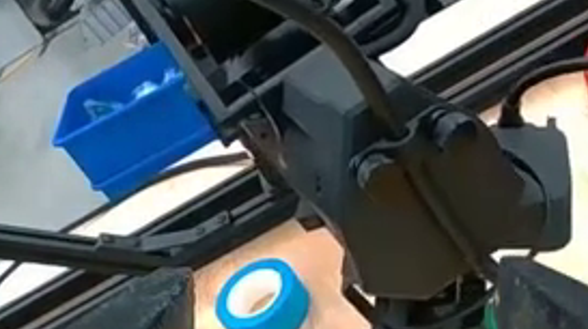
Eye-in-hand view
### How far from the camera would you say the spot at pixel 388,9 is?
About 24.6 centimeters

### Give the depth of the spot at pixel 52,201 relative to the camera.
About 272.9 centimeters

### The spot at pixel 233,327 closer than 100 centimeters to the lens?
Yes

### between the spot at pixel 567,16 and the spot at pixel 324,155 which is further from camera
The spot at pixel 567,16

### How far is the spot at pixel 500,82 from where the picture was taken?
About 54.9 centimeters

### Could you work out the distance between the spot at pixel 388,9 and the spot at pixel 233,327?
About 28.5 centimeters

